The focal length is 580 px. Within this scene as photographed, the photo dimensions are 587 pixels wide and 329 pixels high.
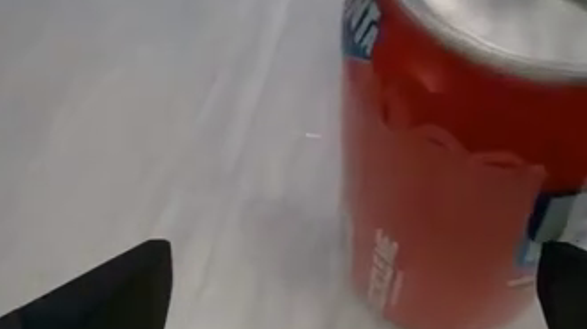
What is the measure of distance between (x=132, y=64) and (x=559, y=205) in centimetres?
19.1

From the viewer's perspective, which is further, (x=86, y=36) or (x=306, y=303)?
(x=86, y=36)

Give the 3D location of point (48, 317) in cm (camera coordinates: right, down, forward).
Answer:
(-3.1, 2.0, 7.3)

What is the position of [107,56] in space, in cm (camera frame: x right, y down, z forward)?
(-8.1, -4.7, 24.8)

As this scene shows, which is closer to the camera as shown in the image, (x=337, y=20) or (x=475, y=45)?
(x=475, y=45)

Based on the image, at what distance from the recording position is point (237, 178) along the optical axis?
212 millimetres

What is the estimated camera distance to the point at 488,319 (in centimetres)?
15.7

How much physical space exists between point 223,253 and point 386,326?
59mm

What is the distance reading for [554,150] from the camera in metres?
0.091

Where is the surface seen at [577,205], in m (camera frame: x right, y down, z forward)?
(0.049, 0.007, 0.101)

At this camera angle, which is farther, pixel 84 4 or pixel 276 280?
pixel 84 4

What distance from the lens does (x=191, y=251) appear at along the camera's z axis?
19.8 centimetres

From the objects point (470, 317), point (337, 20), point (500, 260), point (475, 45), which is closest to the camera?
point (475, 45)

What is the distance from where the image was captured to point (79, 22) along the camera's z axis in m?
0.259

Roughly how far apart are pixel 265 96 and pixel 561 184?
150mm

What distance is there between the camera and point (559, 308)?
3.87 inches

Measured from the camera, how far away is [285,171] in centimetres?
21.2

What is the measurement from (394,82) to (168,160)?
0.449 feet

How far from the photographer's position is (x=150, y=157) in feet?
0.720

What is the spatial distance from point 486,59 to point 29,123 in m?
0.198

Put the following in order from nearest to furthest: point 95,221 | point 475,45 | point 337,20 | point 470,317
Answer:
point 475,45 < point 470,317 < point 95,221 < point 337,20

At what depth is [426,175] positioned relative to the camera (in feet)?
0.345

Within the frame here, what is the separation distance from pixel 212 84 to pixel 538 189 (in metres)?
0.161
